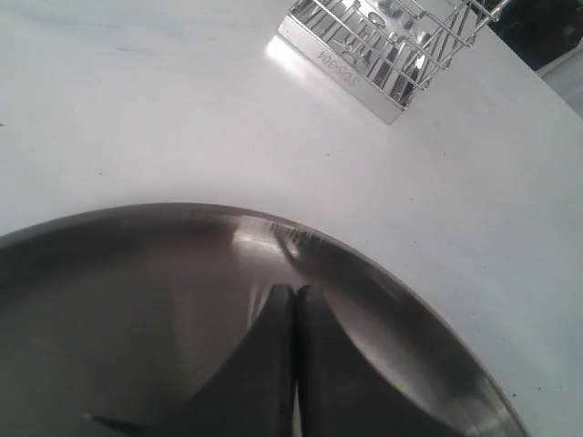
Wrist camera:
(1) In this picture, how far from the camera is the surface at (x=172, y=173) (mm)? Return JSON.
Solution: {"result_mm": 192}
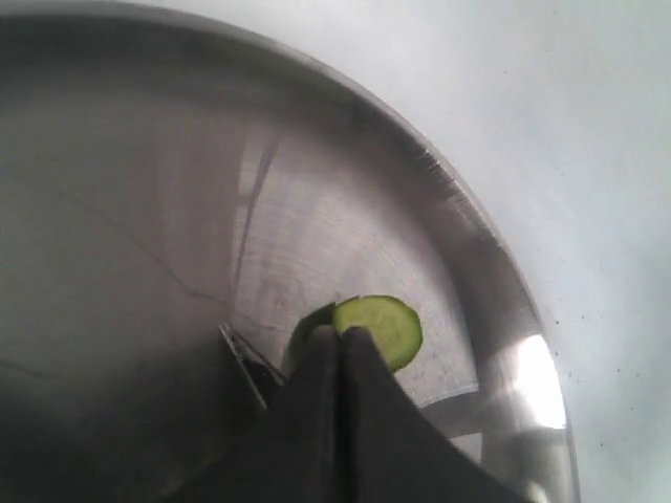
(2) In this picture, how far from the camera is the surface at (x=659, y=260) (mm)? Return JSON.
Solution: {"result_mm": 298}
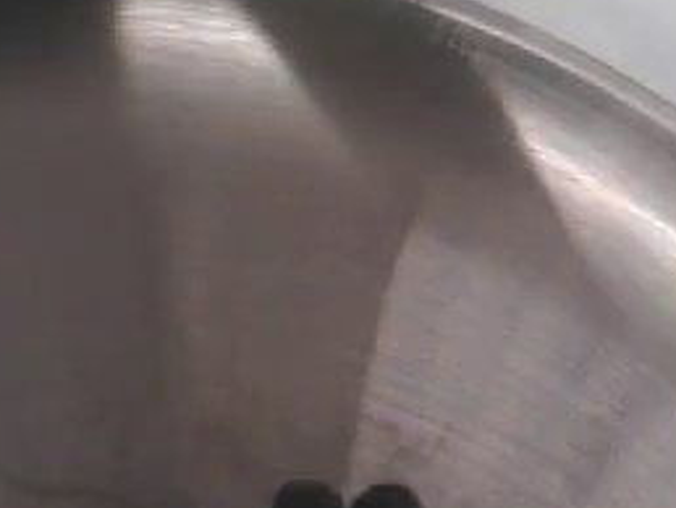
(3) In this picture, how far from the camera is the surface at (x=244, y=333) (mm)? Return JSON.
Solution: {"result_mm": 155}
